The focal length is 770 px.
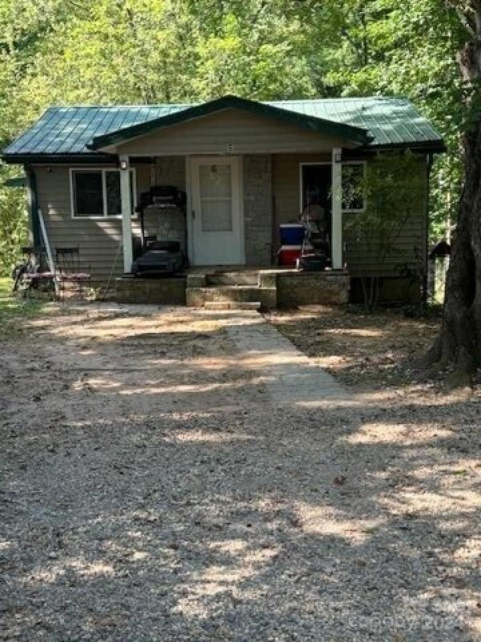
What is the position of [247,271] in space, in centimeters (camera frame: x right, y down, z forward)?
(13, -91, 1389)

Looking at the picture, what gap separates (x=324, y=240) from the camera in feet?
47.6

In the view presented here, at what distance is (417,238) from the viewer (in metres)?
14.9

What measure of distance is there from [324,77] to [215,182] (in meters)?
15.3

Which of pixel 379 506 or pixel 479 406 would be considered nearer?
pixel 379 506

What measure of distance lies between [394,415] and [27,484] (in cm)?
292

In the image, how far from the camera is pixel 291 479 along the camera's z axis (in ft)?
15.4

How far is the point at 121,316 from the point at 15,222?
1203 centimetres

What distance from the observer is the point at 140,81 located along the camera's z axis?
2580 centimetres

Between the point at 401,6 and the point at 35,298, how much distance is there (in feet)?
34.5

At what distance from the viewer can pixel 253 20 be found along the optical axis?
24.8m

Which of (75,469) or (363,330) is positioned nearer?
(75,469)

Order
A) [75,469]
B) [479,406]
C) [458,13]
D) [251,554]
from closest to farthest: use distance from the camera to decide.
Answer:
[251,554], [75,469], [479,406], [458,13]

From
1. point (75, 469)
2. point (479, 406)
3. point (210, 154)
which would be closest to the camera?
point (75, 469)

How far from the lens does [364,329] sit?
11.1 meters

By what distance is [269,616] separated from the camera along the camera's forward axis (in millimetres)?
3021

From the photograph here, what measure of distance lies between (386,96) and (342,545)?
1891cm

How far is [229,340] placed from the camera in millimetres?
9859

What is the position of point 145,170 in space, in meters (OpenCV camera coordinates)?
(-1.93, -3.06, 15.55)

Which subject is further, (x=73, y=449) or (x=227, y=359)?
(x=227, y=359)

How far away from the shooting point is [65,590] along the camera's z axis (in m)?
3.25

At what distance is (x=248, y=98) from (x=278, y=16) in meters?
5.30

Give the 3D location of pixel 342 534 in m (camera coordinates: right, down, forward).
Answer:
(0.51, 1.07, 3.84)
